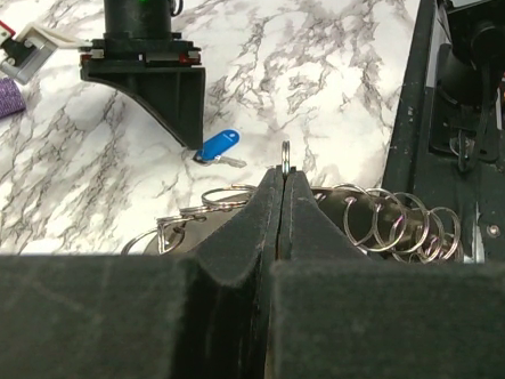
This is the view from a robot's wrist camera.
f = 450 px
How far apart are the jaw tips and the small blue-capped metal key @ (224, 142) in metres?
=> 0.319 metres.
